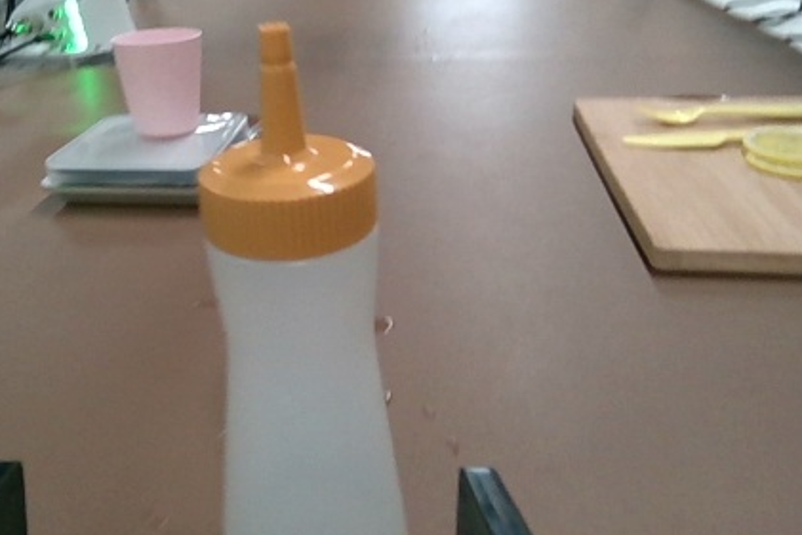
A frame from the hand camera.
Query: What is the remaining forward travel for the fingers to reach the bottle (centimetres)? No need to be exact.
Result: The forward distance from the fingertips along the gripper's pointing direction to the bottle is 5 centimetres.
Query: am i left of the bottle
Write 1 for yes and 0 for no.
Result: 1
